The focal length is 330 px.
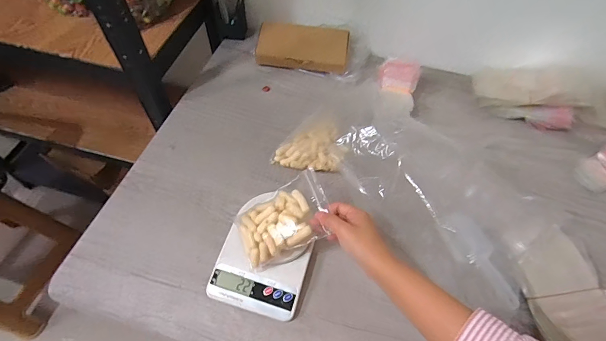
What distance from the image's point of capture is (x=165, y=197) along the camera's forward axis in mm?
552

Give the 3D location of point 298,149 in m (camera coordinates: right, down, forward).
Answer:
(-0.008, -0.039, 0.601)

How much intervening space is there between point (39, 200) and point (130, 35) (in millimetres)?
1292

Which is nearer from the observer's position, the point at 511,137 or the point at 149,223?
the point at 149,223

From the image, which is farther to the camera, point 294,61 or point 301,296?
point 294,61

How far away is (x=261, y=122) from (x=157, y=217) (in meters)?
0.264

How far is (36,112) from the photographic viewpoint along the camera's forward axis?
1.032 metres

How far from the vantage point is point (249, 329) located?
17.77 inches

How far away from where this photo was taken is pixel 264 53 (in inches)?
29.28

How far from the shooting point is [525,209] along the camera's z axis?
52.4 cm

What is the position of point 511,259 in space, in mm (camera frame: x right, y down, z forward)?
(315, 135, 495)

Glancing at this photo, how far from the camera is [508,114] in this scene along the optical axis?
2.227 ft

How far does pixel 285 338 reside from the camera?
0.447m

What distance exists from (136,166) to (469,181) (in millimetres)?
580

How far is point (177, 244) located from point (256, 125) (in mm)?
271

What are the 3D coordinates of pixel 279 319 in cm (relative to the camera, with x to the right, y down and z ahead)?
(-3.3, 20.6, 45.3)

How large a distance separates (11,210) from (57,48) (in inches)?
23.65

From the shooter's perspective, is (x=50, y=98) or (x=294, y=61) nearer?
(x=294, y=61)

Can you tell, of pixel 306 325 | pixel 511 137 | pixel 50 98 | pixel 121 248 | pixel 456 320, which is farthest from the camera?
pixel 50 98

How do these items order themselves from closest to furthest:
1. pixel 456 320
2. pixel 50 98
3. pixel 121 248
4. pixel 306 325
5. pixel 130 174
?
1. pixel 456 320
2. pixel 306 325
3. pixel 121 248
4. pixel 130 174
5. pixel 50 98

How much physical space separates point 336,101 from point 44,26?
0.581 m

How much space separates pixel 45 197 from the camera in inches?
56.69

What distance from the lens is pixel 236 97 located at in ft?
2.286
